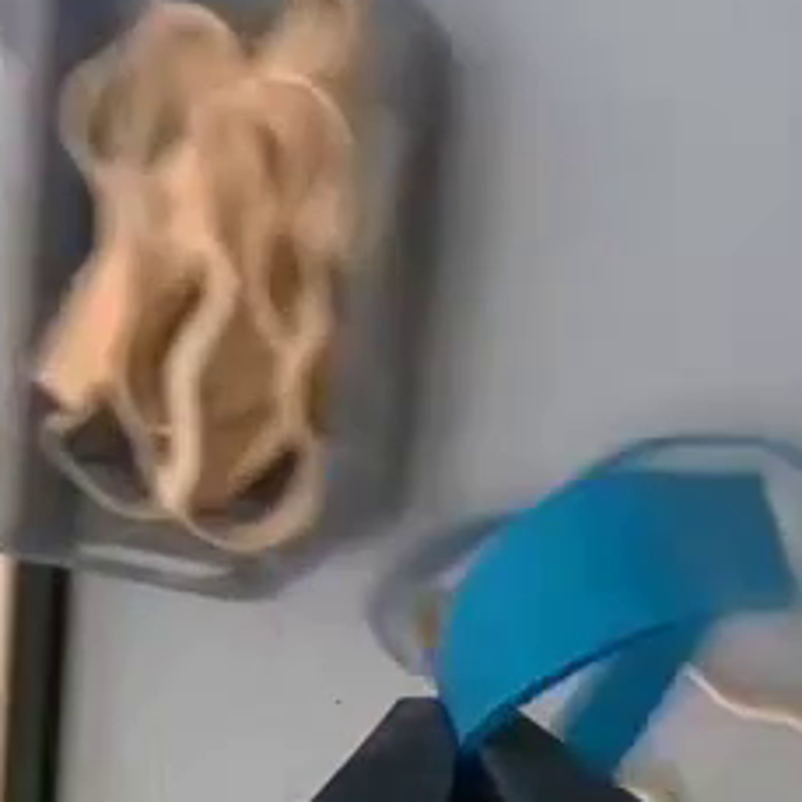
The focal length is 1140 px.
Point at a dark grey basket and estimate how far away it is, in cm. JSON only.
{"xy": [1, 485], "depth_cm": 36.5}
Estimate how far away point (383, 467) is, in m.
0.374
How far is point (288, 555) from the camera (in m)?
0.377
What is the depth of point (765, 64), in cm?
32.6
